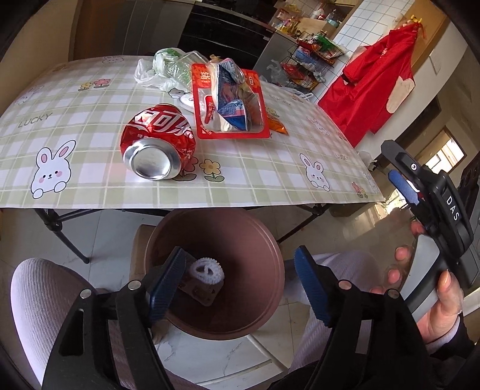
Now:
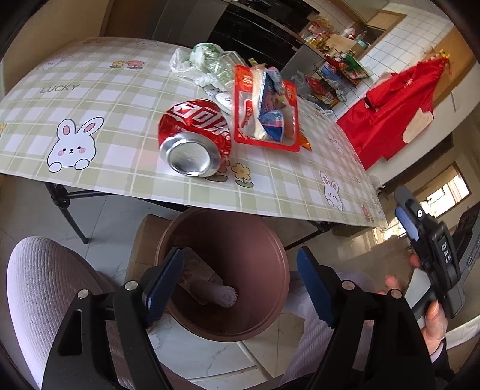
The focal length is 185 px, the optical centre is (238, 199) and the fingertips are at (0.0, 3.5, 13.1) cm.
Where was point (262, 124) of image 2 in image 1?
[223, 116]
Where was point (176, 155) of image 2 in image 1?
[139, 163]
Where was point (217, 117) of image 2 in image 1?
[176, 118]
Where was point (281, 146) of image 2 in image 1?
[249, 135]
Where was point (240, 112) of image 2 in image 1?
[201, 109]
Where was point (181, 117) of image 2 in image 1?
[142, 125]
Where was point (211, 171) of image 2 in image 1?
[174, 172]
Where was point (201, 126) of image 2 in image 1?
[163, 130]
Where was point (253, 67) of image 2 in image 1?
[208, 62]
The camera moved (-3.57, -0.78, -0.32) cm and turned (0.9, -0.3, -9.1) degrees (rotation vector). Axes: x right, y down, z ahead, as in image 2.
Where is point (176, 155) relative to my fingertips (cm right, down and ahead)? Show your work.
In image 1: (139, 163)
Lens distortion: too large to triangulate
Estimated depth ≈ 18.5 cm
Right of the camera ≈ -6.6 cm
Down from the camera ≈ -4.6 cm
Offset = (right, down, depth) - fingertips = (-6.6, -4.6, 18.5) - (0.0, 3.5, 13.1) = (-6.6, -8.1, 5.4) cm
Between the fingers? no
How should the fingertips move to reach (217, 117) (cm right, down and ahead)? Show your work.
In image 1: (176, 118)
Lens distortion: too large to triangulate
Estimated depth ≈ 22.6 cm
Right of the camera ≈ -2.9 cm
Down from the camera ≈ -10.8 cm
Offset = (right, down, depth) - fingertips = (-2.9, -10.8, 22.6) - (0.0, 3.5, 13.1) = (-2.9, -14.3, 9.5) cm
Between the fingers? no
